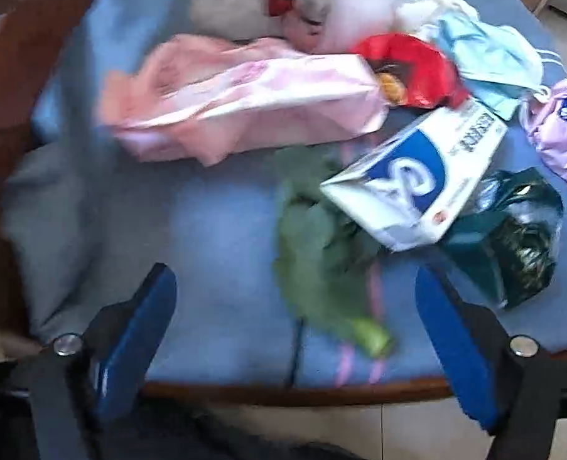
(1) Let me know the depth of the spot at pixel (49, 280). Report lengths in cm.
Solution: 12.8 centimeters
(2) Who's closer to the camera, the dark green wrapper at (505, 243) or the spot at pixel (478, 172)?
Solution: The dark green wrapper at (505, 243)
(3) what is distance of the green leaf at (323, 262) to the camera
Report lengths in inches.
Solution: 6.1 inches
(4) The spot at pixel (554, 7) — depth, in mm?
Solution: 1248 millimeters
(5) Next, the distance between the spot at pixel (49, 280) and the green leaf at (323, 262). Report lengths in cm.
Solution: 10.9 centimeters
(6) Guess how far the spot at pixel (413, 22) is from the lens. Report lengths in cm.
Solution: 21.7 centimeters
